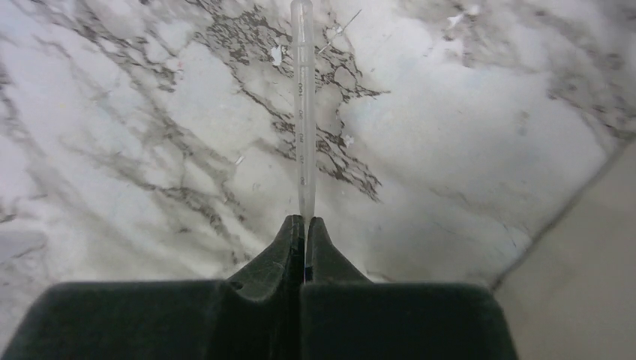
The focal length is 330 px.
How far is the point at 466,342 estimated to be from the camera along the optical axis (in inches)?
1.17

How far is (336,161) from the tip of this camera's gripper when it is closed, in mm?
42

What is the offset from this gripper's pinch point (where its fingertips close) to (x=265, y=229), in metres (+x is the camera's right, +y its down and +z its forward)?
(-0.027, 0.008, 0.040)

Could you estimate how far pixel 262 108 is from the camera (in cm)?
16.8

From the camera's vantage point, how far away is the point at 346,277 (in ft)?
0.259

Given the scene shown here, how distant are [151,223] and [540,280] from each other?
0.214 meters

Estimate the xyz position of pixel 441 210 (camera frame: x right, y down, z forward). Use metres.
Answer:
(0.068, 0.016, 0.181)

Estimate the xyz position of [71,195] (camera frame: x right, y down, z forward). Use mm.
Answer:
(-145, 8, 188)

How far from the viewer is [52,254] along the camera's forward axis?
20.1cm

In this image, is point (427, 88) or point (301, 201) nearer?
point (427, 88)

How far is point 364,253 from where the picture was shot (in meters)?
0.191

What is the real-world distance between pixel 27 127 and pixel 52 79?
0.108 feet

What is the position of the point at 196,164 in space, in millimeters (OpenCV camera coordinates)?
(-68, -10, 179)

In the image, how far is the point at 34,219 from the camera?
0.636ft

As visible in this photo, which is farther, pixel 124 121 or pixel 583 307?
pixel 124 121

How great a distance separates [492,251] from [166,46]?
20.8cm

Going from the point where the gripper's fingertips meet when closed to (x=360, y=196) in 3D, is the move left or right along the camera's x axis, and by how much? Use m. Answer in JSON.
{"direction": "right", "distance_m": 0.028}

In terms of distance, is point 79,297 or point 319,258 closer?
point 79,297

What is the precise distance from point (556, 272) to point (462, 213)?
0.050 m

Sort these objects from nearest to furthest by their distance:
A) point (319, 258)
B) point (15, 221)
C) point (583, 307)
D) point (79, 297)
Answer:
point (79, 297) < point (319, 258) < point (583, 307) < point (15, 221)

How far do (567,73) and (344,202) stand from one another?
127mm

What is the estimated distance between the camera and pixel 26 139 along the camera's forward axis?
179mm

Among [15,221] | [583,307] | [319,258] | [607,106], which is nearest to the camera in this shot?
[319,258]

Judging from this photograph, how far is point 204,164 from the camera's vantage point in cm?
17.8

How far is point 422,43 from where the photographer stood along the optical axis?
0.155 meters

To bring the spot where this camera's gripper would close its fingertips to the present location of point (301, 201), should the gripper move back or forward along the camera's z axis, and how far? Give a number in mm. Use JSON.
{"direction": "forward", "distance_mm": 33}

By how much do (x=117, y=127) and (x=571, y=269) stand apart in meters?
0.237
